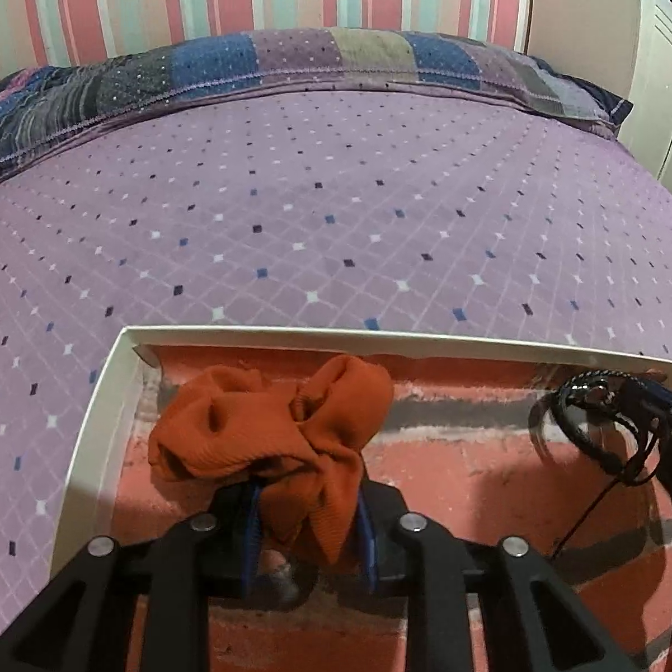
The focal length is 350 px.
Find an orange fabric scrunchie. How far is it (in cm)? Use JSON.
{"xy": [269, 431], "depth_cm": 8.8}
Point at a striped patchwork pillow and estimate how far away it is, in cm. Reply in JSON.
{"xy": [191, 84], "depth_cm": 45.6}
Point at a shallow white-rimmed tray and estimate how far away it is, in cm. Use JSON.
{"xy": [97, 424], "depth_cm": 12.3}
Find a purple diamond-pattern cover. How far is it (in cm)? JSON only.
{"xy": [303, 223], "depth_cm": 23.0}
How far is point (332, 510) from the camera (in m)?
0.088
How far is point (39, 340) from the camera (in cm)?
19.2
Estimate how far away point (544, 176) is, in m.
0.308
